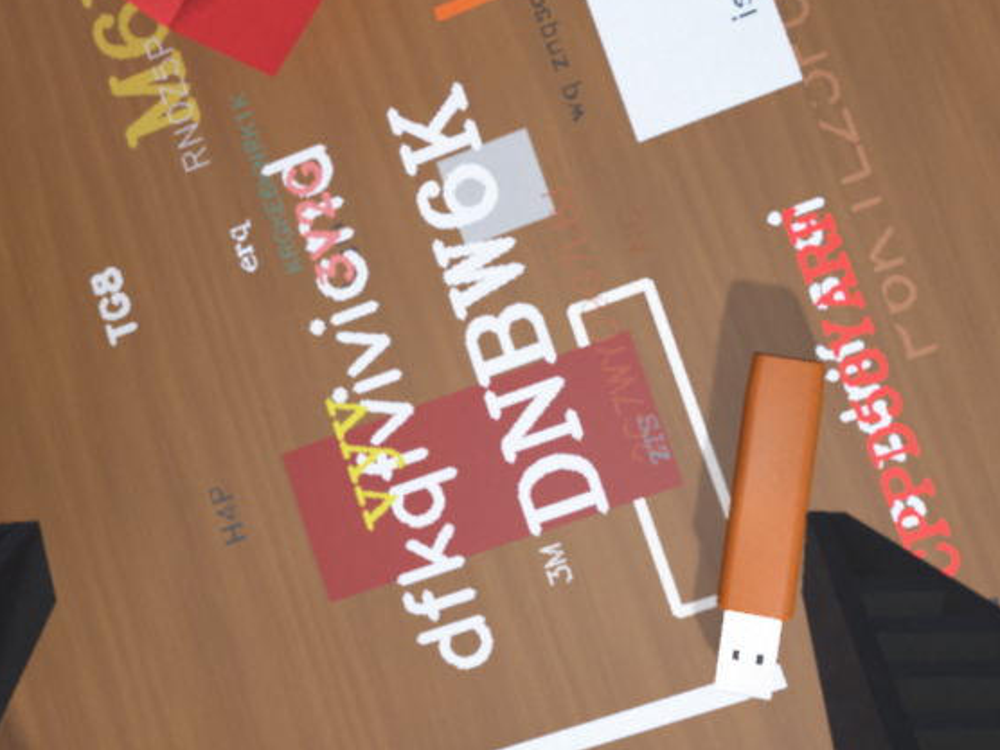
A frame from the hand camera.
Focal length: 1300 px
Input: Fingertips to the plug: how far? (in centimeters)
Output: ~7.7 cm
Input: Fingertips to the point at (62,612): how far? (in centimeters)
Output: ~12.1 cm
